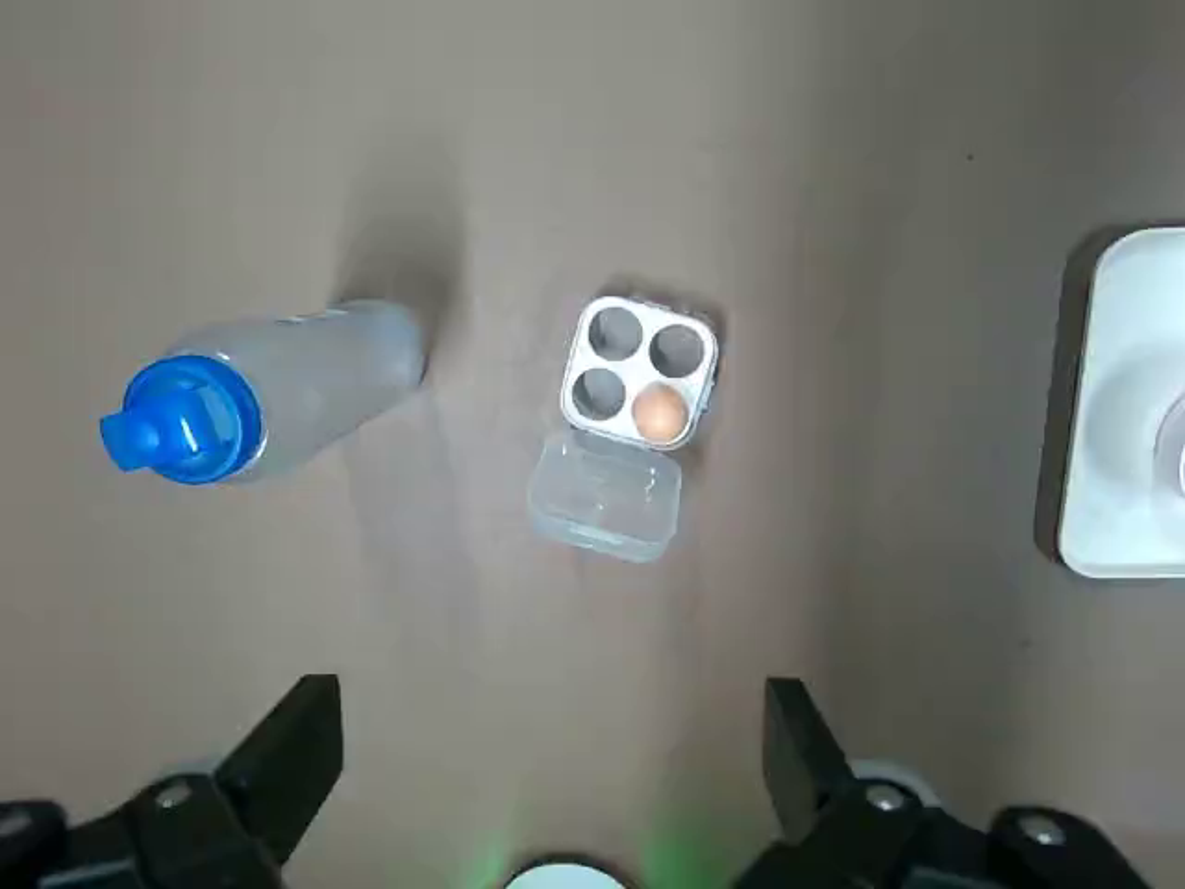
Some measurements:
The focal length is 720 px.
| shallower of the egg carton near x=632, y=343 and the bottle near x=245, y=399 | The bottle |
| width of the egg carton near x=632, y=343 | 0.11m |
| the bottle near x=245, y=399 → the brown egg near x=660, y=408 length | 0.27m |
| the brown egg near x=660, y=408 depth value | 0.52m |
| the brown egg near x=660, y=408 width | 0.04m |
